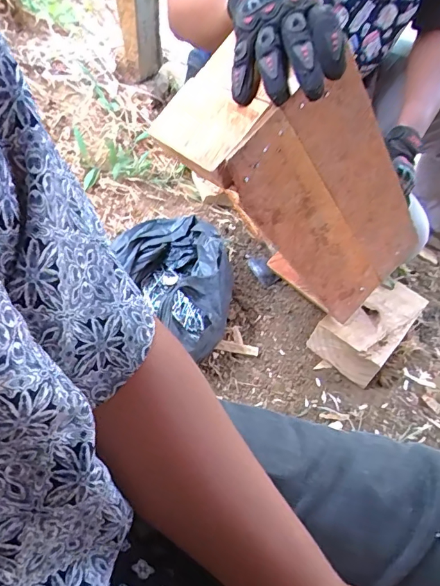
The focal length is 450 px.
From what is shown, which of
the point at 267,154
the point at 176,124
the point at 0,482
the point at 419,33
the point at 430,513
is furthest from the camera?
the point at 419,33

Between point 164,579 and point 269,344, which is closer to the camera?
point 164,579

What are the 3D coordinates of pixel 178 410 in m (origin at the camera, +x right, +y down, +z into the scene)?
(-0.023, 0.064, 0.247)

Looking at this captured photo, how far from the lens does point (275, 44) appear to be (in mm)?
488

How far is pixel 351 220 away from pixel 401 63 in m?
0.86

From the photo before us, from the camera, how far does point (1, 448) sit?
174 millimetres

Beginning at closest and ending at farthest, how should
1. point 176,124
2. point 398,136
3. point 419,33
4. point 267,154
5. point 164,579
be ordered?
1. point 164,579
2. point 267,154
3. point 176,124
4. point 398,136
5. point 419,33

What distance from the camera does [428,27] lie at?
1.27 metres

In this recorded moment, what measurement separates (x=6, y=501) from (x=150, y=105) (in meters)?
1.12

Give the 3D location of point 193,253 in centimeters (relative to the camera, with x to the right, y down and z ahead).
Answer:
(-4.5, -6.7, 76.7)

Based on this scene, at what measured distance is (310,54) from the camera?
470 mm

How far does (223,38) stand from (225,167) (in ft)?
0.86

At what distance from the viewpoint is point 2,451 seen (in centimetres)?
17.8

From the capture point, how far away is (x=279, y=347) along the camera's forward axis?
0.77m

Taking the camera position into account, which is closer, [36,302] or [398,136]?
[36,302]

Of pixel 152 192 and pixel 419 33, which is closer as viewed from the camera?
pixel 152 192

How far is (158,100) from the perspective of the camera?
114.2cm

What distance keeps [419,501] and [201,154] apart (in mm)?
385

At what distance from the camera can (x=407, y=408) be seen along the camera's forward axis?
2.490ft

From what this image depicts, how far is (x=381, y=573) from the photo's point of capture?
1.037ft

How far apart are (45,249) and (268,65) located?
1.241 feet

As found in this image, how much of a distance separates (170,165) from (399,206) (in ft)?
1.76

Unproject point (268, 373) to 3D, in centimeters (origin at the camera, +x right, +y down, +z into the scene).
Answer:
(7.8, 13.0, 72.6)
